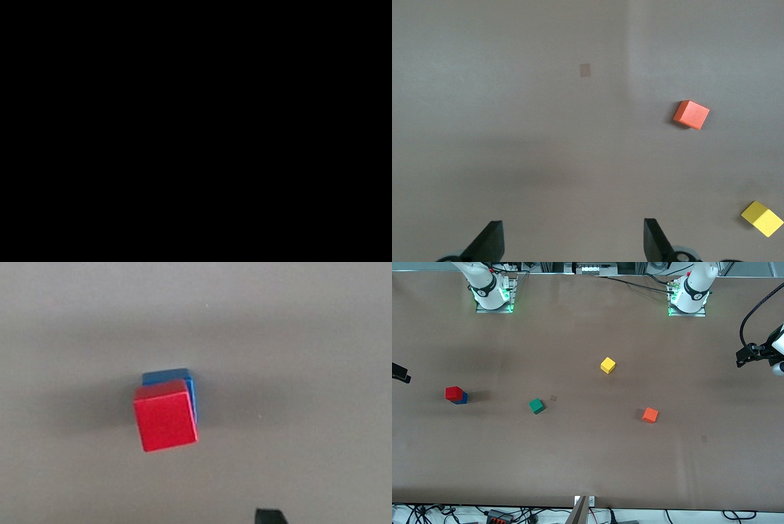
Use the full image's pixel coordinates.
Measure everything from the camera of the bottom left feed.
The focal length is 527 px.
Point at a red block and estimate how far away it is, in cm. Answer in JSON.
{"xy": [166, 419], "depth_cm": 46.1}
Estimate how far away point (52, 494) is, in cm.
57.8
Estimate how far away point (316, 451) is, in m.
0.567
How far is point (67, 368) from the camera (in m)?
0.558
